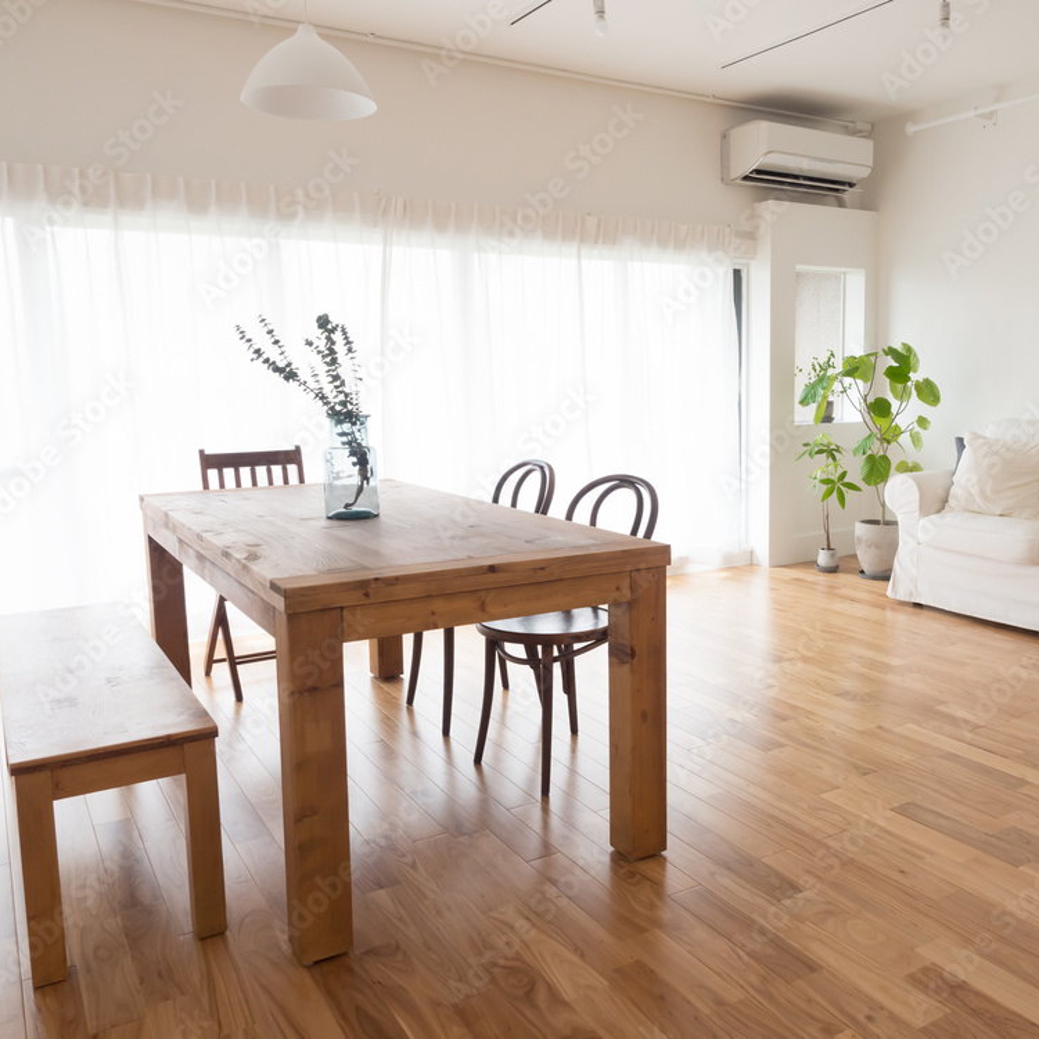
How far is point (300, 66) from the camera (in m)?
2.527
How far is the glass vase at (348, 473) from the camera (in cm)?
267.6
